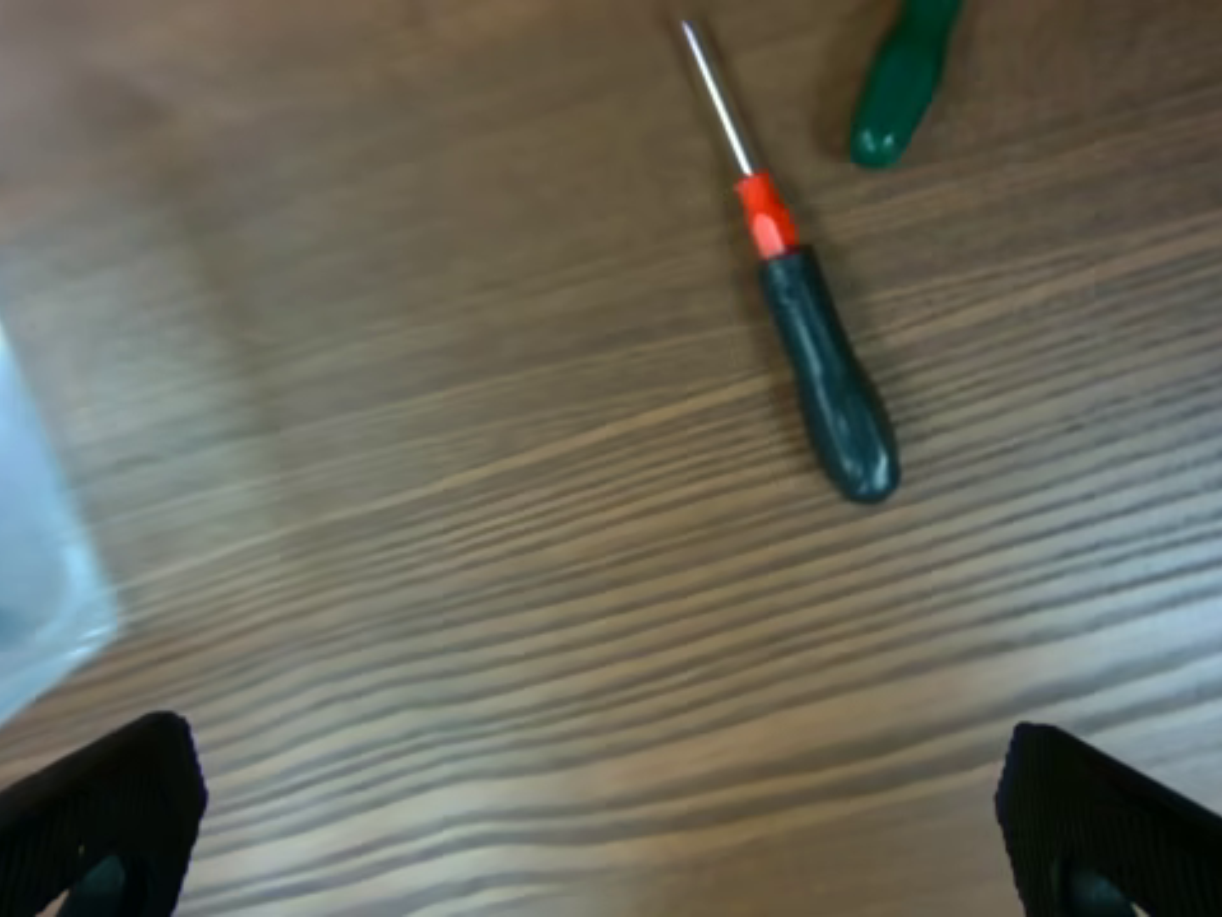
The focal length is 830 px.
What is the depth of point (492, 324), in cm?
25.4
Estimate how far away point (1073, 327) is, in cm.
23.9
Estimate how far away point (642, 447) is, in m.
0.26
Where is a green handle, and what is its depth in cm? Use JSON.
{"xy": [907, 64], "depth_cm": 21.4}
